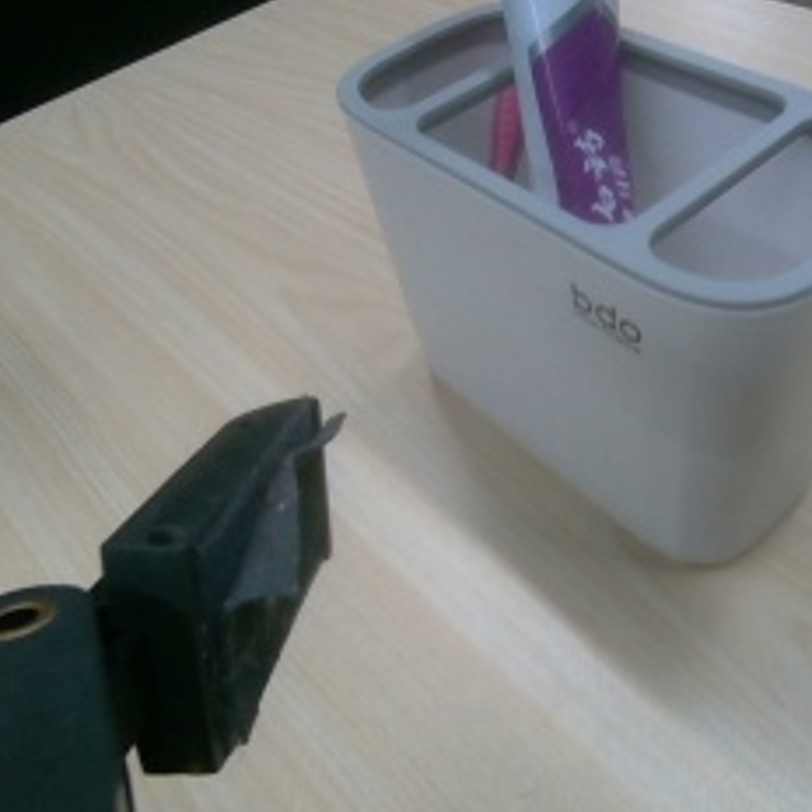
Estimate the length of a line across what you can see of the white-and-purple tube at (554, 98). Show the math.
Physical size ≈ 2.9 cm
Edge pixels: (518, 101), (622, 93)
Size in the image = √((622 − 518)² + (101 − 93)²) = 104 px
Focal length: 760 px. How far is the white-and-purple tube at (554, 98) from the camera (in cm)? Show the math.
Distance from the camera = focal length × physical size ÷ size in the image = 760 × 2.9 ÷ 104 = 21.2 cm
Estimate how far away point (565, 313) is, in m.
0.180
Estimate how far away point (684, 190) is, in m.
0.166
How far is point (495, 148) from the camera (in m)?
0.218
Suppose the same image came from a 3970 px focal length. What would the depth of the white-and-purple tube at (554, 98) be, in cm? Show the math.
Distance from the camera = focal length × physical size ÷ size in the image = 3970 × 2.9 ÷ 104 = 110.7 cm
